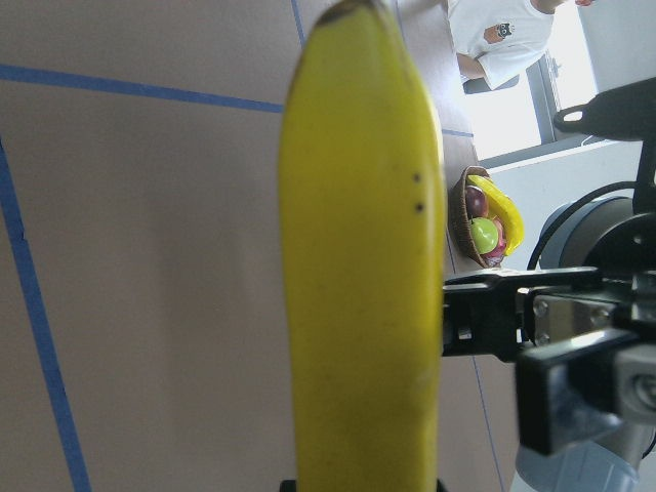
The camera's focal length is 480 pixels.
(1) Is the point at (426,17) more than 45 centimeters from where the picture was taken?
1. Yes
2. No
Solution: 1
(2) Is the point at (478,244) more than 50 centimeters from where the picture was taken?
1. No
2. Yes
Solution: 2
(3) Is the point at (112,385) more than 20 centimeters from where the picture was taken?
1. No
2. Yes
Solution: 2
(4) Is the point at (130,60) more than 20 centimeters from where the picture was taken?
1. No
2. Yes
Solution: 2
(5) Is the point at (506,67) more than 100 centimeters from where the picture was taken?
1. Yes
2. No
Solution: 1
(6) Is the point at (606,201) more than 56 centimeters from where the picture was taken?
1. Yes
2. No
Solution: 2
